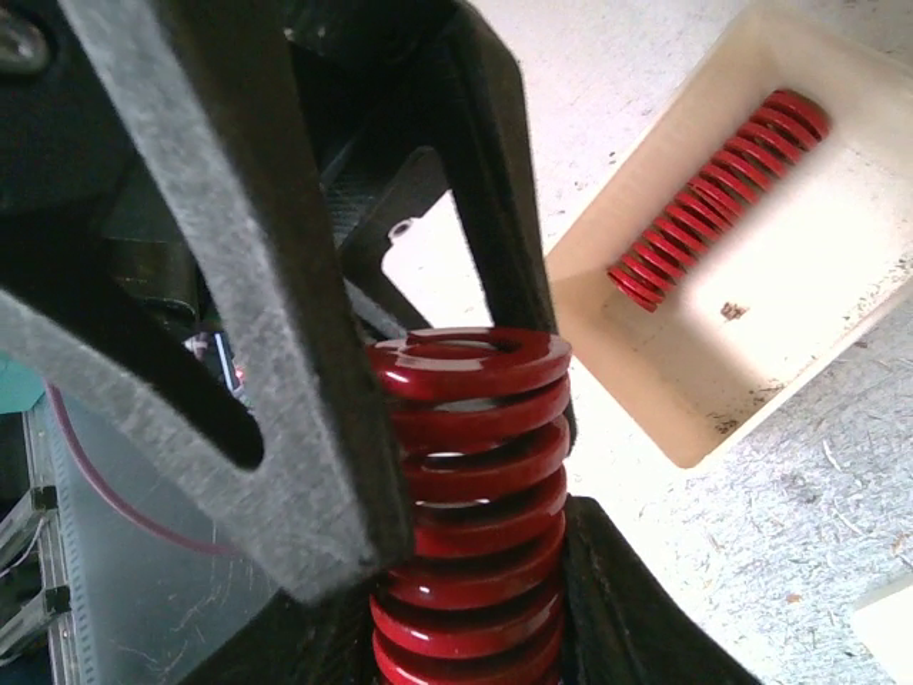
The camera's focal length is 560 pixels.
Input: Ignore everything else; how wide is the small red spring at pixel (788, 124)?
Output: 1.0 inches.
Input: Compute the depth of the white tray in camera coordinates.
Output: 9.4 inches.
